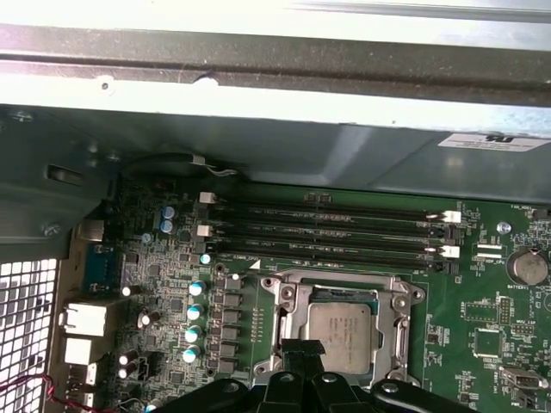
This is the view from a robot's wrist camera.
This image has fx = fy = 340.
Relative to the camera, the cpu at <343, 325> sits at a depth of 20.6 cm.
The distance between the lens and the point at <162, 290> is 22.1 cm.
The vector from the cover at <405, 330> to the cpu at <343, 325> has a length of 3.8 cm.
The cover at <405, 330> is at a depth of 20.6 cm.
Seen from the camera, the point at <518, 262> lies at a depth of 20.7 cm.
